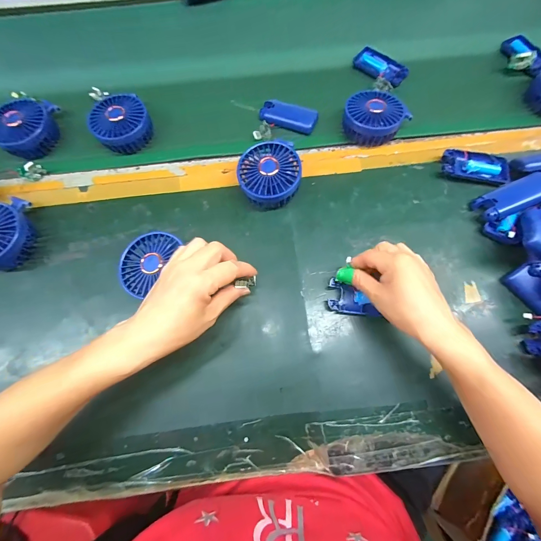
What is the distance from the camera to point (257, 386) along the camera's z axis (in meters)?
0.35

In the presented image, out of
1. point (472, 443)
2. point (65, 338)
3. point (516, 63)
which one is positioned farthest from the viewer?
point (516, 63)

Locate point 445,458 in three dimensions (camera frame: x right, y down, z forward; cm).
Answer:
(20.0, 21.4, 32.5)

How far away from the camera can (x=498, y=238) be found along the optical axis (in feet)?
1.25

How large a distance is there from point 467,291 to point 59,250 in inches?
21.89

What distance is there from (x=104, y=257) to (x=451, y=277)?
472 mm

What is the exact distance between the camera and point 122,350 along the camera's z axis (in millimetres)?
261

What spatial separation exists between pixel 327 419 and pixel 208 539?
16.6 cm

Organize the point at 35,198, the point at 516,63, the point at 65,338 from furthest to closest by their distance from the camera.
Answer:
the point at 516,63 > the point at 35,198 > the point at 65,338

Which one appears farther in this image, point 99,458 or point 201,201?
point 201,201

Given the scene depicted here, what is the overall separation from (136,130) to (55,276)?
0.784 feet

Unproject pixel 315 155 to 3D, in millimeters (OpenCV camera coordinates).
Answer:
(70, -178, 438)

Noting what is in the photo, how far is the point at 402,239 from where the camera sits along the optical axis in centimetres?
39.4

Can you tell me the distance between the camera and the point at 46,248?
397mm

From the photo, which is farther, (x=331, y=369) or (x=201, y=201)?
(x=201, y=201)

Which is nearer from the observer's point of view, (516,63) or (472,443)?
(472,443)

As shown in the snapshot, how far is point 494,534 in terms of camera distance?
48.9 centimetres

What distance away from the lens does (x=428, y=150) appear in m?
0.43

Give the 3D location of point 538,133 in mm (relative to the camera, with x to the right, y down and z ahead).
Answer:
(393, -202, 418)

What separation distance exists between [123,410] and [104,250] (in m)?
0.21

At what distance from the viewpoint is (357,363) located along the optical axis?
0.35 m

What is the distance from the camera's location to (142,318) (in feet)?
0.88

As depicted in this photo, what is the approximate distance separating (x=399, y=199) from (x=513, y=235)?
5.69 inches
